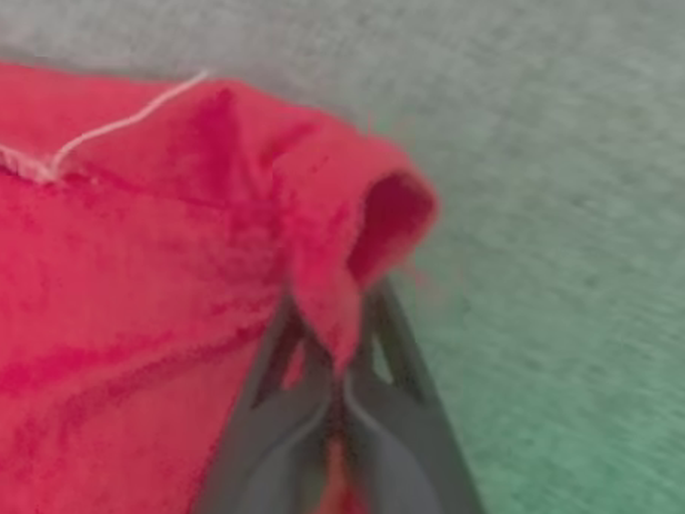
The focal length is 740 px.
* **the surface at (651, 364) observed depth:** 11.2 cm
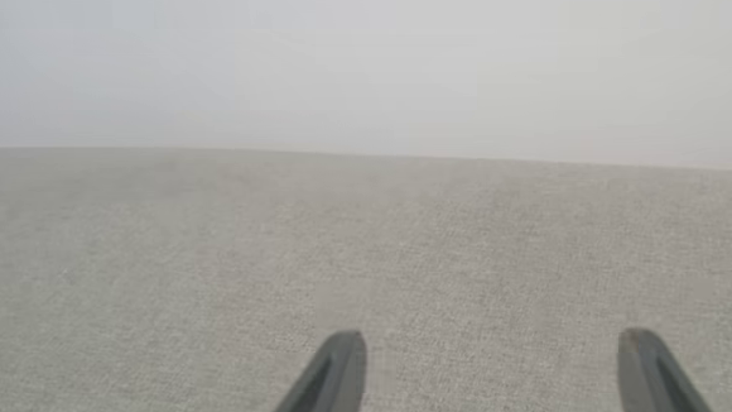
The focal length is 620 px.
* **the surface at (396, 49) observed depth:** 61.3 cm
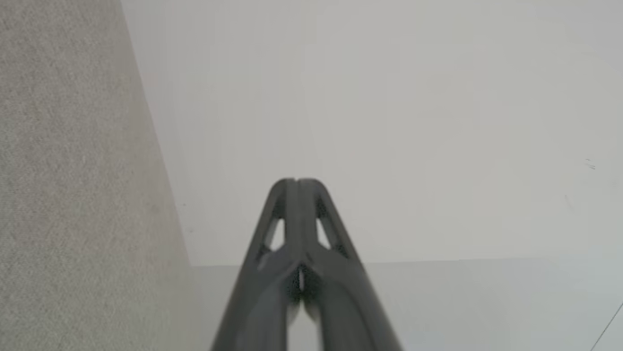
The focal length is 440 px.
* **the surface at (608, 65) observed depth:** 58.4 cm
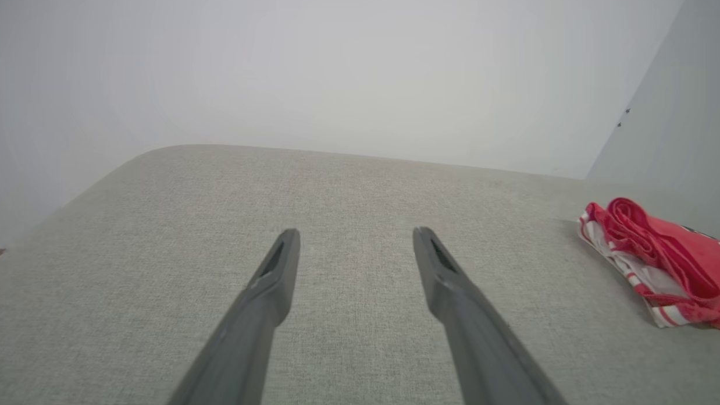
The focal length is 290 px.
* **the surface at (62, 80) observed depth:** 54.1 cm
